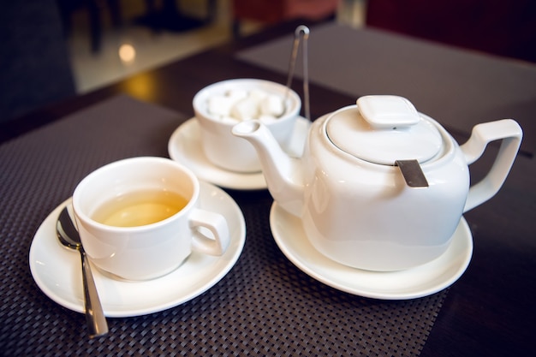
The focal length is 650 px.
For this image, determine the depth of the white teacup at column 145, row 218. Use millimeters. 492 millimeters.
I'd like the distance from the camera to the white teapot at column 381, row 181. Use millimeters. 428 millimeters.
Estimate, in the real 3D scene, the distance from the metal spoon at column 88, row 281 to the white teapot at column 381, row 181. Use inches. 8.3 inches.
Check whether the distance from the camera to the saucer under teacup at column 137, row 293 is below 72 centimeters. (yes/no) Yes.
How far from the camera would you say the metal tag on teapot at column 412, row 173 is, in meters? 0.421 meters.
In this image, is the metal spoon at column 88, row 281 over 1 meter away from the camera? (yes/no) No.
